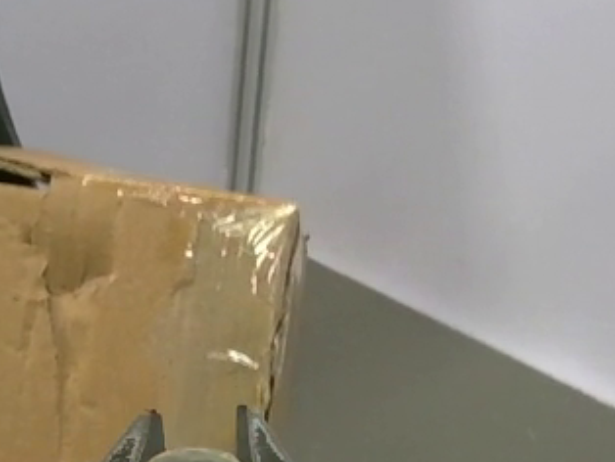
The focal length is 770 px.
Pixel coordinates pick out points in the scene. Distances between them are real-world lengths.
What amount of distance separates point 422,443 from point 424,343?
14.1 centimetres

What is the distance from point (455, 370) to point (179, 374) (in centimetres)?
46.5

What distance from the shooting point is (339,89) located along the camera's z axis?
82.7cm

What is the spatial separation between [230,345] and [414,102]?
2.027ft

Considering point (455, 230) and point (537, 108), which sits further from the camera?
point (455, 230)

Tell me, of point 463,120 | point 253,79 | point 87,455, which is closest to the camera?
point 87,455

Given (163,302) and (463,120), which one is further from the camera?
(463,120)

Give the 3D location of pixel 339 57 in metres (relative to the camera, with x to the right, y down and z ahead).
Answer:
(0.031, -0.174, 0.820)

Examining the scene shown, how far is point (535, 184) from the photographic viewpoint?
0.693 metres

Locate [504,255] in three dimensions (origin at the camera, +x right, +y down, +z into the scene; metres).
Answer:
(0.177, 0.024, 0.724)

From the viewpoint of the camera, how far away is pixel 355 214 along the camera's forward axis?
83.8cm

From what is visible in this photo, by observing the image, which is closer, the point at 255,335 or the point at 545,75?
the point at 255,335

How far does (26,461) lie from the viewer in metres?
0.176

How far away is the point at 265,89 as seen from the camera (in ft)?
2.954

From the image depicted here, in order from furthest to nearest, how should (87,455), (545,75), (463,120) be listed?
(463,120) > (545,75) > (87,455)

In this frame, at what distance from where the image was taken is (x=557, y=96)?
67.0 cm

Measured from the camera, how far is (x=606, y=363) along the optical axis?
2.170ft

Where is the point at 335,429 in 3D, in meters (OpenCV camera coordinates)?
(0.019, 0.135, 0.516)

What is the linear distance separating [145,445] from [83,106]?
0.685 m

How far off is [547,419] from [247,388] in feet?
1.448

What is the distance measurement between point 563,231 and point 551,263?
0.097ft

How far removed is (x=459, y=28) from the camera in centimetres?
72.3

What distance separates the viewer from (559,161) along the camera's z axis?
676 mm
